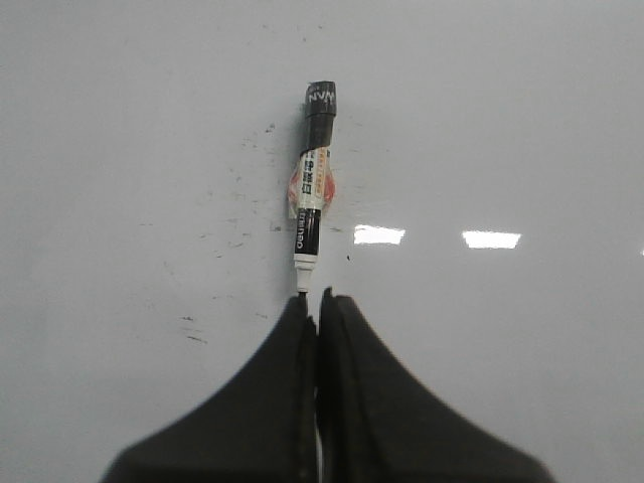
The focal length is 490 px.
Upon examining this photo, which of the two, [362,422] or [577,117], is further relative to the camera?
[577,117]

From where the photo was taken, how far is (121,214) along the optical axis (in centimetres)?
32.8

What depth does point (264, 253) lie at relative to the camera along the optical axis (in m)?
0.33

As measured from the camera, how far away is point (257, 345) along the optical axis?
1.058ft

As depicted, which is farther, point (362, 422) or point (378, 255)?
point (378, 255)

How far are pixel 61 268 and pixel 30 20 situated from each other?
0.570 feet

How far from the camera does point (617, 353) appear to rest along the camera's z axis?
328 millimetres

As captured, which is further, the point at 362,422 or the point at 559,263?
the point at 559,263

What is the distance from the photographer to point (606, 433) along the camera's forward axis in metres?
0.32

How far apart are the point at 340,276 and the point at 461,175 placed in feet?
0.35

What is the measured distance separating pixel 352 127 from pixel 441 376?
0.585 feet

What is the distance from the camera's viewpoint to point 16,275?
324mm

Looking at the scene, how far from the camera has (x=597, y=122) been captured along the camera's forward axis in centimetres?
34.5

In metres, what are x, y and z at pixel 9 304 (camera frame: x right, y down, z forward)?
(-0.203, 0.055, 0.322)

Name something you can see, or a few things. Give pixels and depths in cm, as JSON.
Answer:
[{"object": "marker", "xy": [313, 190], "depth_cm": 30.6}]

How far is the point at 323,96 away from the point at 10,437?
0.956 ft

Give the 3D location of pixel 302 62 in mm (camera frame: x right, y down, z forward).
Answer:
(-14, -108, 342)

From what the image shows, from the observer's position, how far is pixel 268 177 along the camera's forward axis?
33.3 centimetres
